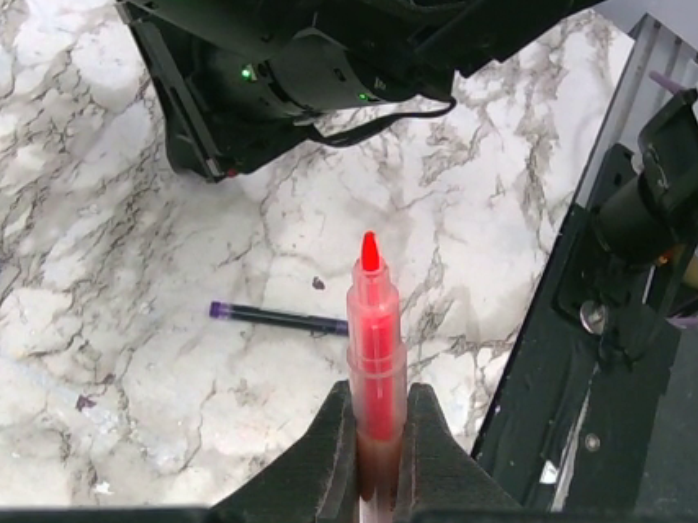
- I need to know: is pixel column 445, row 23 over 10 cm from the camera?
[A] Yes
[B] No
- [A]
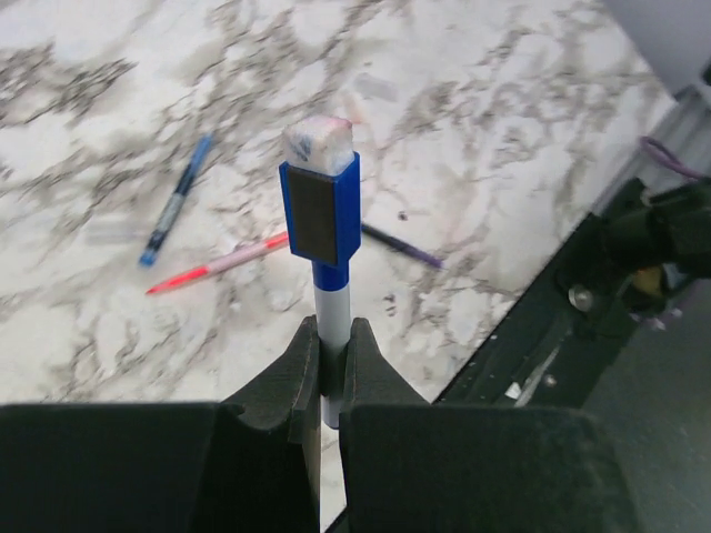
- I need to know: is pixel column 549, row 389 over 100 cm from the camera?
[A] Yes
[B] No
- [B]
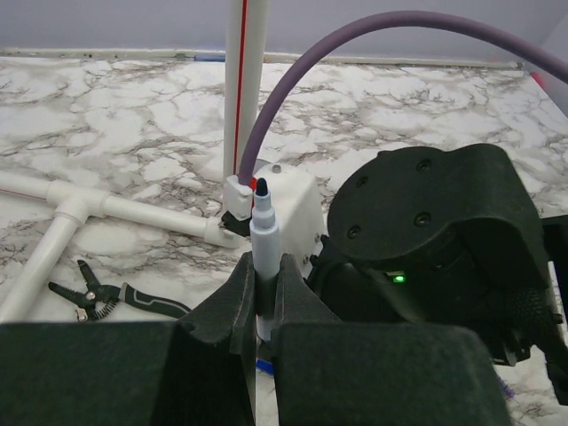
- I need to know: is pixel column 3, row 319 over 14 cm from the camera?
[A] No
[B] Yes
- [B]
